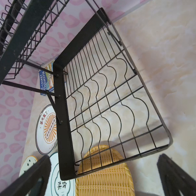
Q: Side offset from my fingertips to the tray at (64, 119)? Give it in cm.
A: Left: 13 centimeters.
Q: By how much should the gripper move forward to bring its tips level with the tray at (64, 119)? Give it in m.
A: 0.25 meters.
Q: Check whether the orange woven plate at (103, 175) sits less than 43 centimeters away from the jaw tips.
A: Yes.
